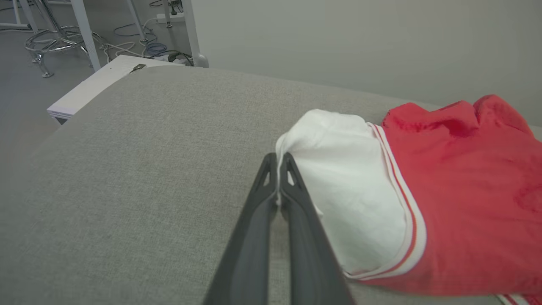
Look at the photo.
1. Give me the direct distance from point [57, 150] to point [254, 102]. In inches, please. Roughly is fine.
10in.
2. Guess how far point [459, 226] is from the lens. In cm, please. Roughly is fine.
18cm.
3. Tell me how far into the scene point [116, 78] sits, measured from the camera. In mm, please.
651mm.
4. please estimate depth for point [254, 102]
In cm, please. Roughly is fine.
31cm.
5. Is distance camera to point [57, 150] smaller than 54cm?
Yep.
